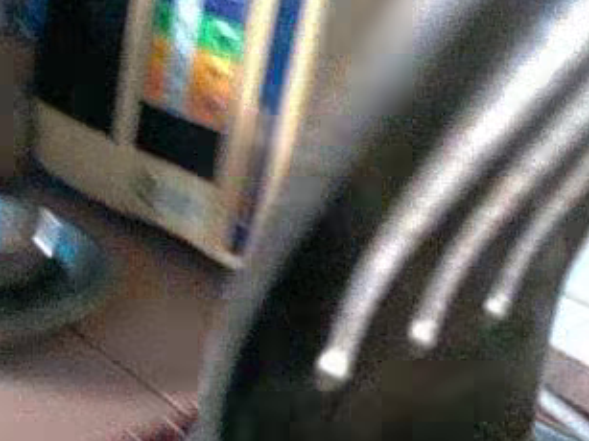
deeper of the spot at pixel (116, 392) and the spot at pixel (407, 89):
The spot at pixel (116, 392).
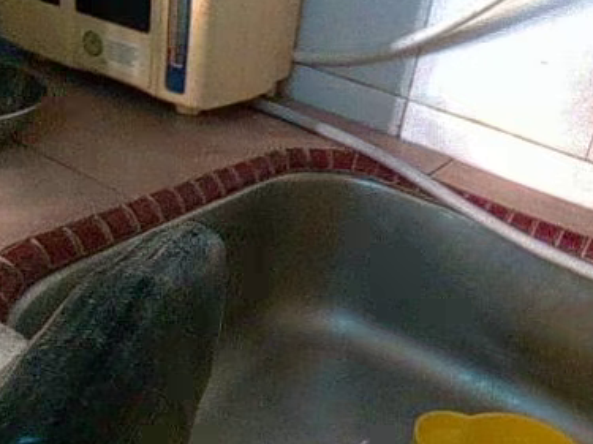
deeper of the spot at pixel (502, 302) and the spot at pixel (81, 337):
The spot at pixel (502, 302).
